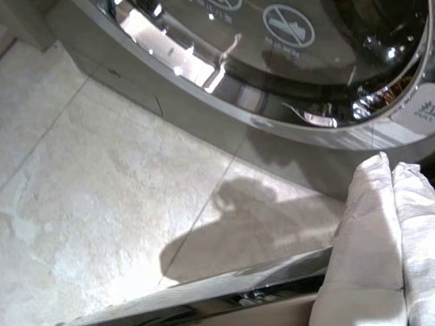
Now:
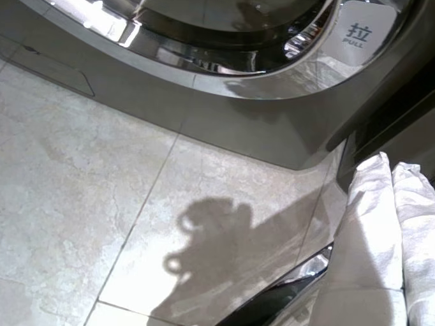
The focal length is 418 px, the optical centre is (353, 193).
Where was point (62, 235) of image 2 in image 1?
[119, 244]
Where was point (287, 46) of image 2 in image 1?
[355, 105]
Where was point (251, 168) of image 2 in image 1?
[299, 195]
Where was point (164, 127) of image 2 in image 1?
[222, 149]
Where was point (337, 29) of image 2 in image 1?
[411, 104]
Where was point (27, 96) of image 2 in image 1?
[102, 109]
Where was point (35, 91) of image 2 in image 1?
[110, 106]
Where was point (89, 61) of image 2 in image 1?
[164, 88]
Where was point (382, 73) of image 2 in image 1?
out of view
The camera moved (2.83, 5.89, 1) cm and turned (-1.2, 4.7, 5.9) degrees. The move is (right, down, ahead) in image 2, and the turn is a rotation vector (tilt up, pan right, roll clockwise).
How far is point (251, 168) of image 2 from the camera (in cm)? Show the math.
Match in image 1: (299, 195)
Lens distortion: small
Corrected for the turn = (299, 195) rotated by (1.2, -4.7, -5.9) degrees = (264, 194)
Shift in y = 194 - 168 = 26 px
Pixels from centre = 194 - 193 = 1 px
Depth = (focal length · move down - pixels from centre · move ahead) / shift = (418 · 5.89 - 1 · 1) / 26 = (2462.02 - 1) / 26 = 2461.02 / 26 = 94.7 cm
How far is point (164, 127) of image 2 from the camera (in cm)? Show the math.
Match in image 1: (222, 149)
Lens distortion: small
Corrected for the turn = (222, 149) rotated by (1.2, -4.7, -5.9) degrees = (179, 155)
Shift in y = 155 - 127 = 28 px
Pixels from centre = 155 - 193 = -38 px
Depth = (focal length · move down - pixels from centre · move ahead) / shift = (418 · 5.89 - (-38) · 1) / 28 = (2462.02 - (-38)) / 28 = 2500.02 / 28 = 89.3 cm
